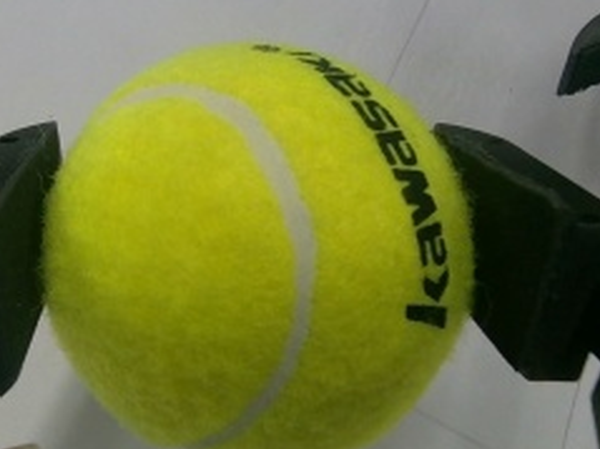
[request] From the viewpoint of this shot, is the tennis ball @ x=247, y=257 under 20 centimetres away?
[reply] Yes.
[request] From the viewpoint of this shot, is the point at x=485, y=385 under 8 centimetres away?
[reply] No.
[request] From the viewpoint of this shot, is the point at x=490, y=437 under 30 centimetres away?
[reply] Yes.
